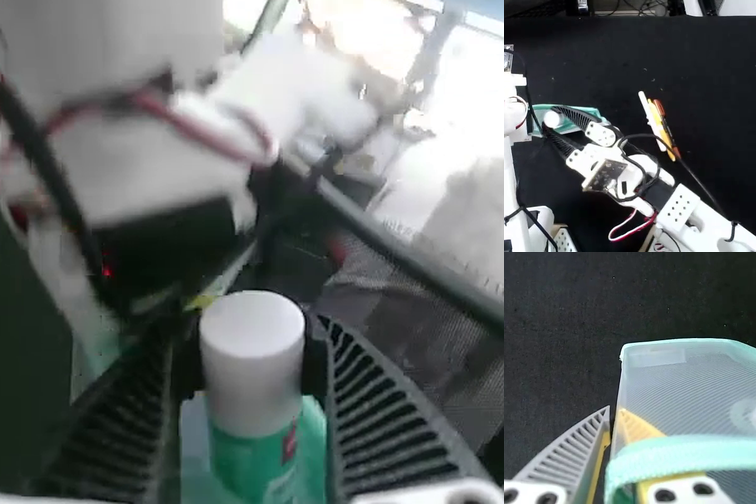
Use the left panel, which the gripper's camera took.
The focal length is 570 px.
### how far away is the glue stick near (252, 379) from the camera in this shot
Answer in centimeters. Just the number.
12.0

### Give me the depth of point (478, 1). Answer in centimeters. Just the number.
209.4

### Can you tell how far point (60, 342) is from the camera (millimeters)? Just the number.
457

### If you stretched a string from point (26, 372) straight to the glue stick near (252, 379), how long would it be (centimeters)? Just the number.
33.5

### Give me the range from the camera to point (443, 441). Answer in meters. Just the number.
0.089

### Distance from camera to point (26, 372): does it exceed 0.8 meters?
No

